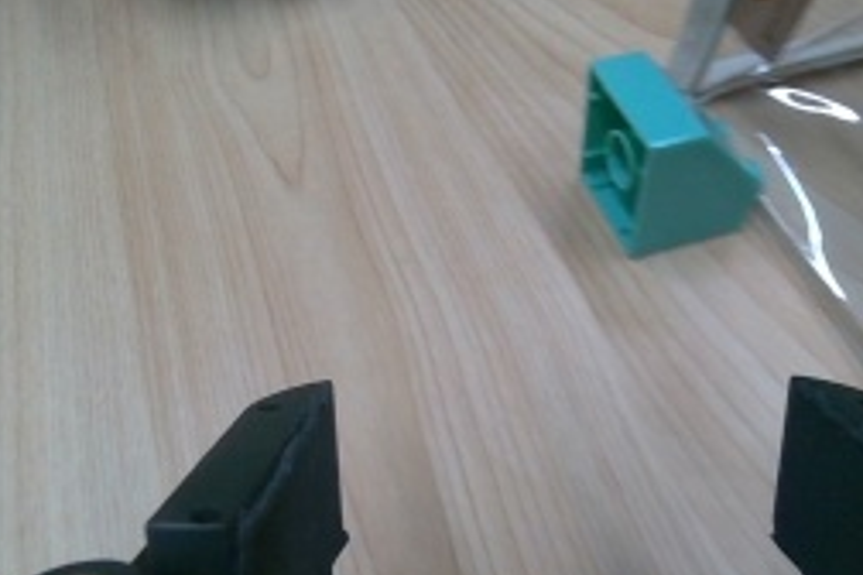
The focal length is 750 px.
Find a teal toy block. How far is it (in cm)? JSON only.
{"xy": [672, 186], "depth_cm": 15.5}
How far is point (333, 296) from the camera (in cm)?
16.6
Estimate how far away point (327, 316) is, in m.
0.16
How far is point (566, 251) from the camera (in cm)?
17.2
